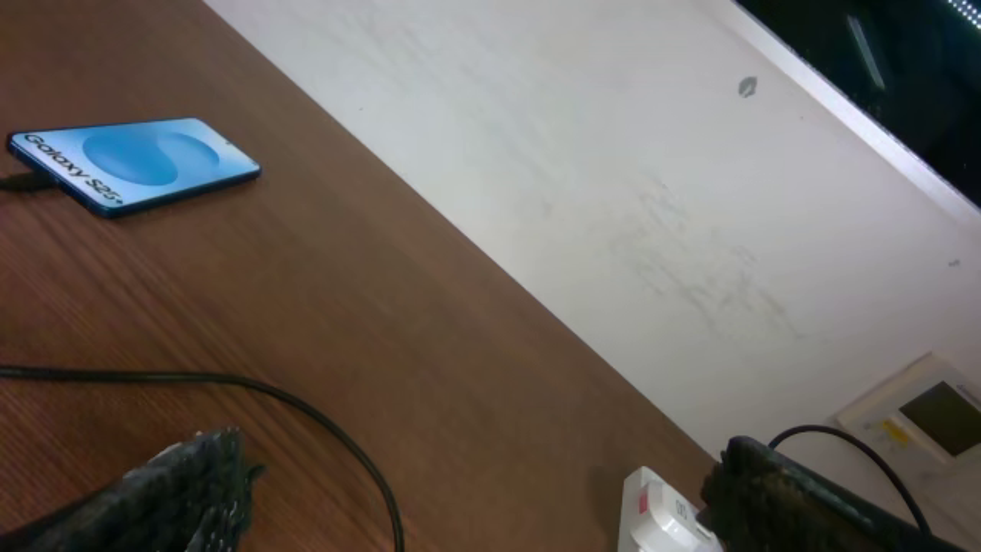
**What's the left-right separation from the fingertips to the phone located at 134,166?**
Left by 24.6 centimetres

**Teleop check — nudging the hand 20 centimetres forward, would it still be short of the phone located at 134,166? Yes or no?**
Yes

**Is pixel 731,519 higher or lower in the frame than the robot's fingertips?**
Lower

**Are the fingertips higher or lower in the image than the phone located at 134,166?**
Lower

